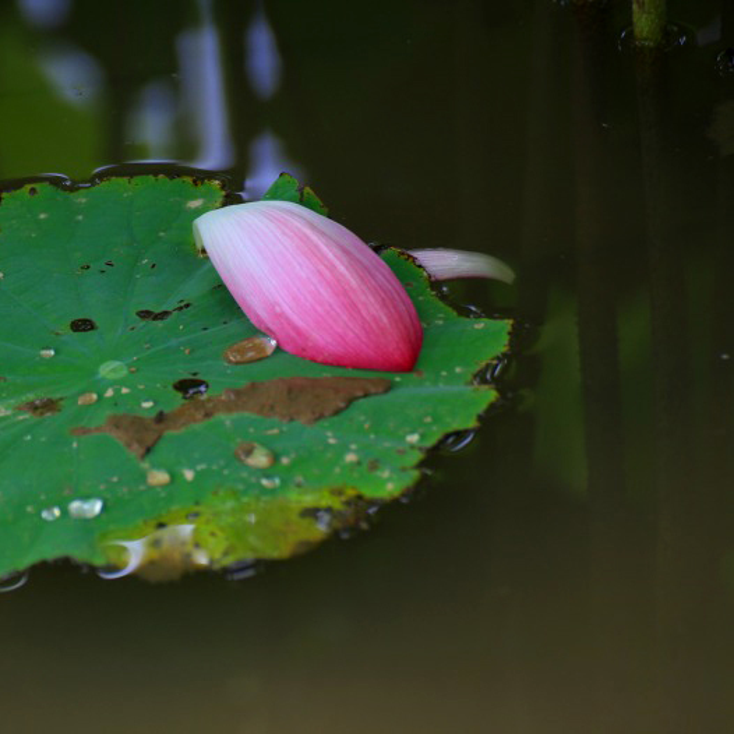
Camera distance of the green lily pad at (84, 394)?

0.673 meters

